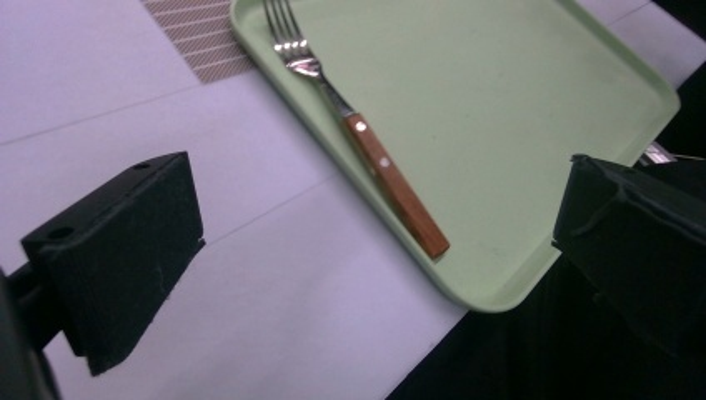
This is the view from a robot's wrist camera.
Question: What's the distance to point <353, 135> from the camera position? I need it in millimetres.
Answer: 222 mm, roughly.

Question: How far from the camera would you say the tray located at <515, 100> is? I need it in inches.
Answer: I'd estimate 11.9 in.

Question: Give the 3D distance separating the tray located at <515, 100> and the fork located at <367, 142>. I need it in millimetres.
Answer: Estimated: 159 mm.

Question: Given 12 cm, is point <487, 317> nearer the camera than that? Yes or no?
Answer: no

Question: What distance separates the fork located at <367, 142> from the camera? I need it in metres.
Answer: The fork located at <367, 142> sits about 0.220 m away.

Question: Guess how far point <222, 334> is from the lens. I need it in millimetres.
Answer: Estimated at 159 mm.

